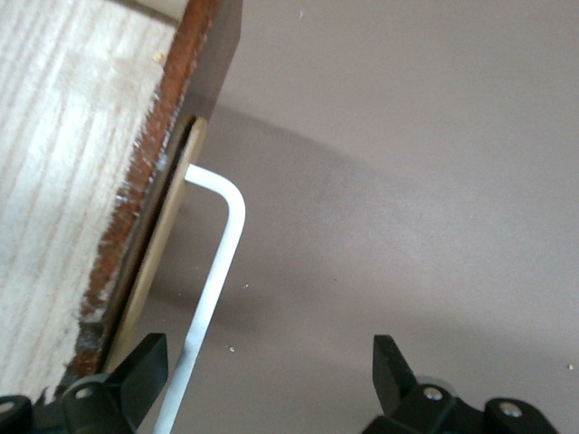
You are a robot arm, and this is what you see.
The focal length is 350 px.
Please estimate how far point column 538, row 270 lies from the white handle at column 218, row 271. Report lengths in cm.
31.3
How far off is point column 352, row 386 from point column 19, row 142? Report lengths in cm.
29.4
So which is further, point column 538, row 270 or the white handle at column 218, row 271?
point column 538, row 270
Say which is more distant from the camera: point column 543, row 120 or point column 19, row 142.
point column 543, row 120
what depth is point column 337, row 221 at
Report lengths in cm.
30.5
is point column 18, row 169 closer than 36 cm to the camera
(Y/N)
Y
